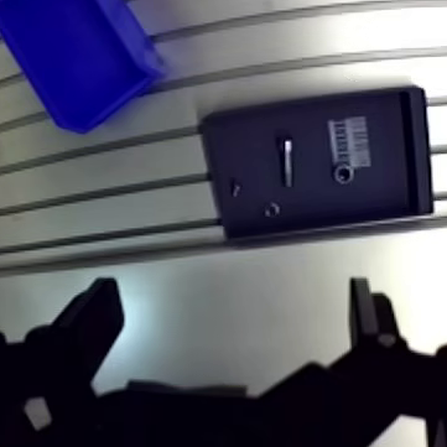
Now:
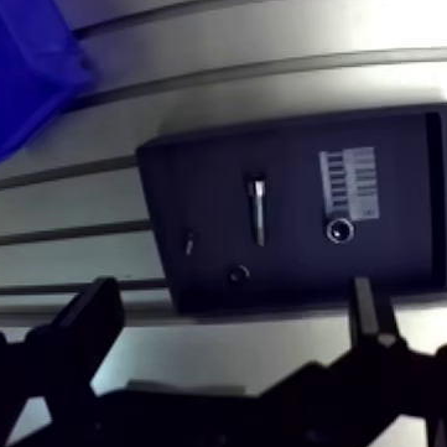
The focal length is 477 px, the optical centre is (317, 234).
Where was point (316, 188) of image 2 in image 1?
[326, 146]
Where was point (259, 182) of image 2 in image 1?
[288, 141]
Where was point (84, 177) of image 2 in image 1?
[154, 143]
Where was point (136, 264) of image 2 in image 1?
[194, 208]
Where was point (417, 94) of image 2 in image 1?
[394, 80]
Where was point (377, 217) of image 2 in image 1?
[369, 165]
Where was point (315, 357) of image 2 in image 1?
[327, 273]
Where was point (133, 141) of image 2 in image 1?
[194, 116]
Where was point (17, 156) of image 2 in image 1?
[98, 129]
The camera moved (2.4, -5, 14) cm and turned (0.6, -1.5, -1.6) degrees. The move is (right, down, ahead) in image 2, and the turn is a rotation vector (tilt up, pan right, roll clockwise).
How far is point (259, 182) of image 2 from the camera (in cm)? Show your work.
Match in image 1: (288, 141)
Lens distortion: small
With the camera's turn undone = (288, 141) rotated by (-0.6, 1.5, 1.6) degrees = (303, 146)
Parallax in x = 303 - 259 = 44 px
Pixels from centre = 303 - 317 = -14 px
Depth = (focal length · move right - pixels from centre · move ahead) / parallax = (477 · 2.4 - (-14) · 14) / 44 = (1144.8 - (-196)) / 44 = 1340.8 / 44 = 30.5 cm
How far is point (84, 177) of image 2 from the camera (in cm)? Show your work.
Match in image 1: (154, 143)
Lens distortion: too large to triangulate
Depth ≈ 32.9 cm
